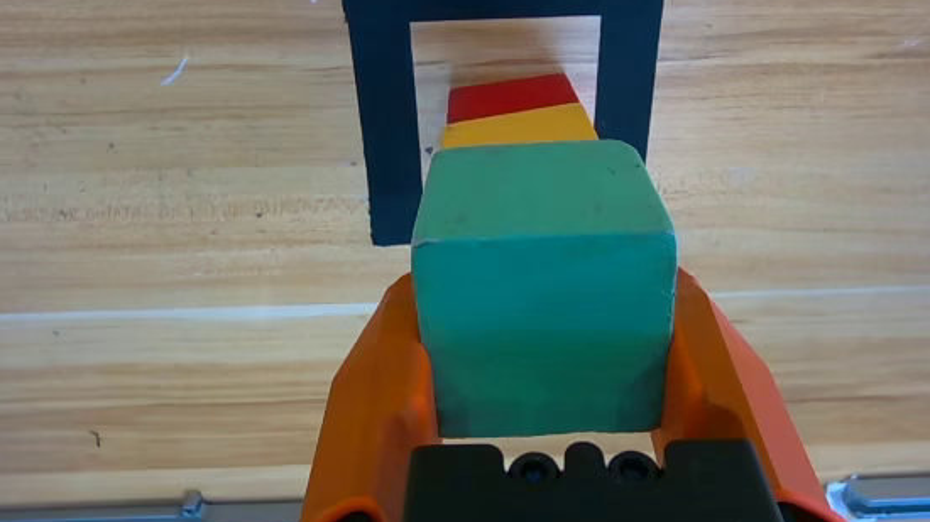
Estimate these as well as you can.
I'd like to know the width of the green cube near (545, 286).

Close to 42 mm.

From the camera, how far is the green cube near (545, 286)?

About 108 mm.

